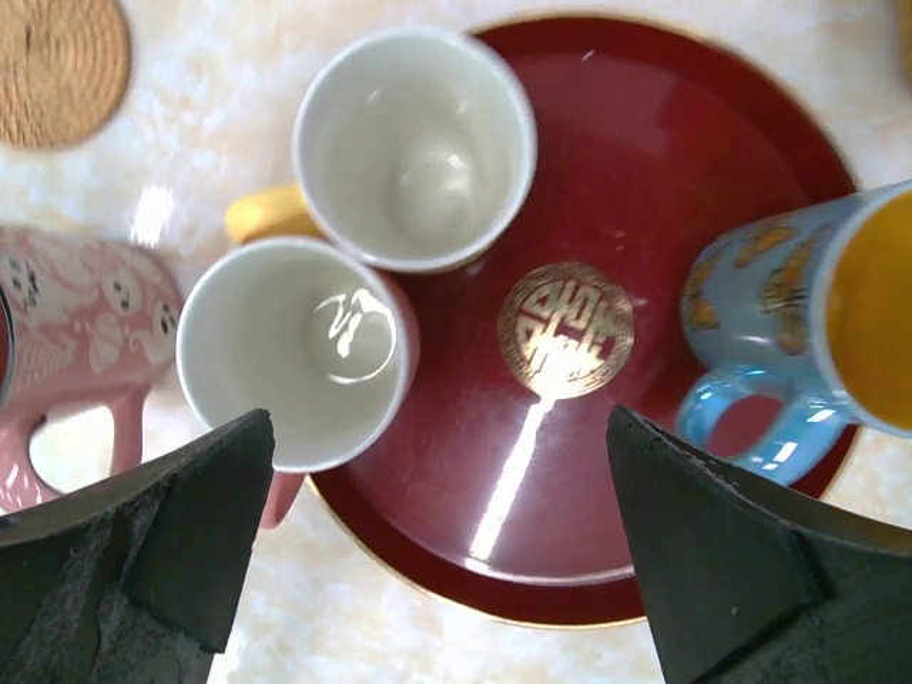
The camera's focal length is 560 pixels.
gripper advance to level with the red tray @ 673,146 (cm): 18.1
claw tip to the blue patterned cup @ 755,302 distance (cm): 13.7
approach-axis distance from the jaw tips to the pink cup @ 90,305 (cm): 7.6
